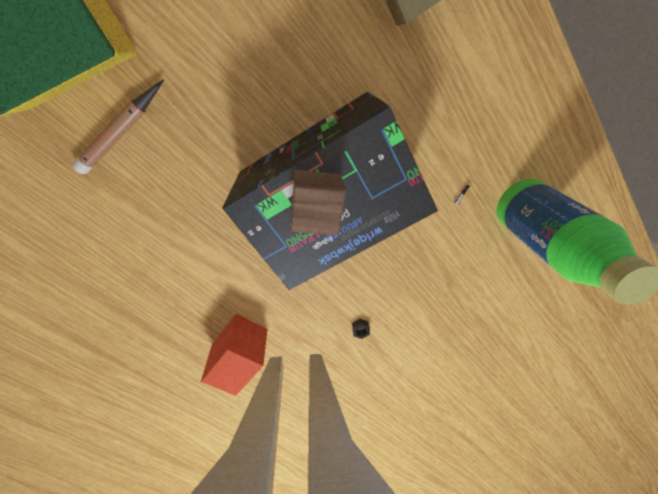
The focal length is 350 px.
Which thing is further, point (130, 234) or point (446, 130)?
point (130, 234)

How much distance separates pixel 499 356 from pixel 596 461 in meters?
0.35

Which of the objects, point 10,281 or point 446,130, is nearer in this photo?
point 446,130

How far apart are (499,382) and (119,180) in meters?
0.50

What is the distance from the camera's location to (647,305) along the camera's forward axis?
420mm

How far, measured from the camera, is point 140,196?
1.020 feet

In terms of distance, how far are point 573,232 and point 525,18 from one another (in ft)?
0.54

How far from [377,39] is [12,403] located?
0.56 meters

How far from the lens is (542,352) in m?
0.45

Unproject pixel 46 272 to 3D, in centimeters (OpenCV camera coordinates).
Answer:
(-27.2, 2.4, 34.1)

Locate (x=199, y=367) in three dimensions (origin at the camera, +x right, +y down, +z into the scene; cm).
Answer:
(-15.2, 14.3, 41.8)

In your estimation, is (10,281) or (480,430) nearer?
(10,281)

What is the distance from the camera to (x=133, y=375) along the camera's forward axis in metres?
0.42

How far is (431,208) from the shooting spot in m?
0.25

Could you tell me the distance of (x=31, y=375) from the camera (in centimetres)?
40.5

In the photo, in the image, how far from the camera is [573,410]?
512mm

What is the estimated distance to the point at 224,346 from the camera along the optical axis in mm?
350
